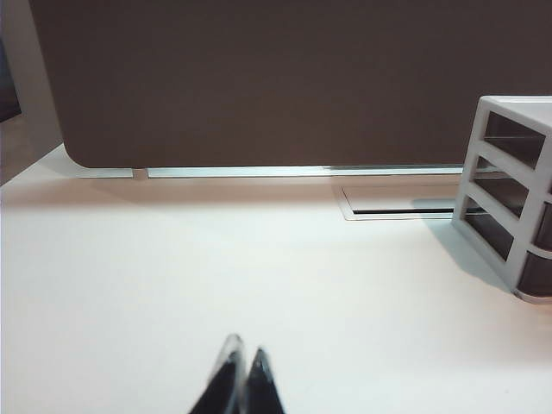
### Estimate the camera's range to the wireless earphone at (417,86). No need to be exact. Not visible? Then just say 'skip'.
skip

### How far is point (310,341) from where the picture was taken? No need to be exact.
roughly 32 centimetres

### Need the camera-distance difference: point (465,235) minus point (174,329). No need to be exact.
roughly 13 centimetres

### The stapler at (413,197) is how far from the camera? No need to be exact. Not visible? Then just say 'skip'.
skip

